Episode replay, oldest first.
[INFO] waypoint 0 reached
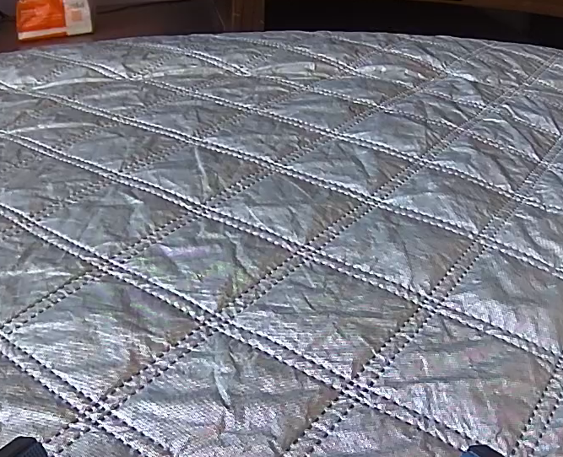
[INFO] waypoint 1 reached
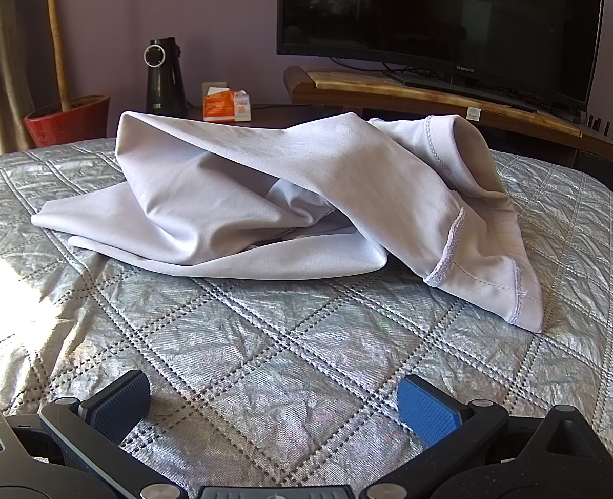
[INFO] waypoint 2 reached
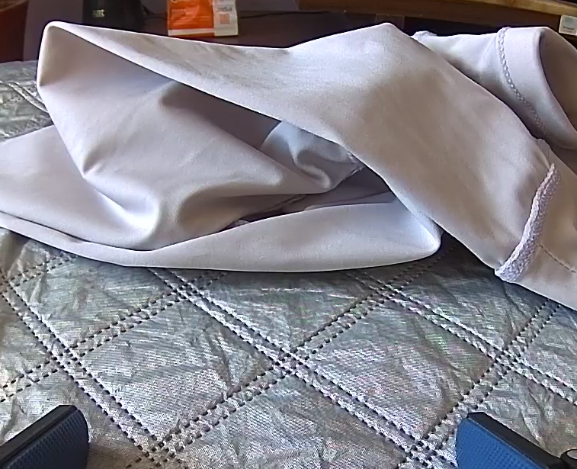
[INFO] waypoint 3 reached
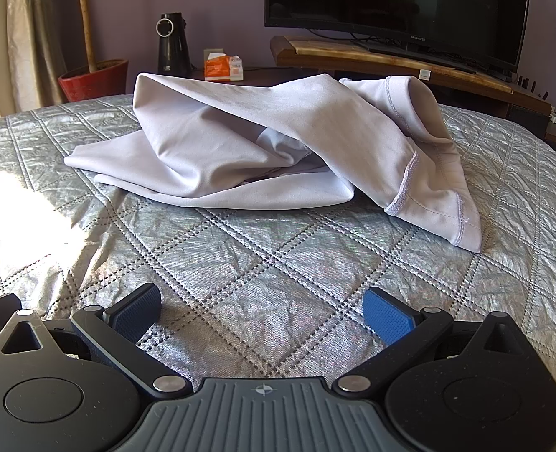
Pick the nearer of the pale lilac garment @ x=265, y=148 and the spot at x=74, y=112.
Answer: pale lilac garment @ x=265, y=148
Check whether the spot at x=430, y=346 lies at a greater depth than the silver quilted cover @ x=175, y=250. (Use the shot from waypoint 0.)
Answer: No
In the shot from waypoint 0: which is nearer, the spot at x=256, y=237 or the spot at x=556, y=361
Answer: spot at x=556, y=361
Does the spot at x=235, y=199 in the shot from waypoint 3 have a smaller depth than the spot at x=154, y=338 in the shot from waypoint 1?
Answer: No
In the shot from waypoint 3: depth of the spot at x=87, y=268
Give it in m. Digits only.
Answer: 0.145
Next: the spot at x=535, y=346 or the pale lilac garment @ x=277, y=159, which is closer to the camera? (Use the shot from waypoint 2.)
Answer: spot at x=535, y=346
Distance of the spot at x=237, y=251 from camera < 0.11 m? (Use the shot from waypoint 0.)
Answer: No
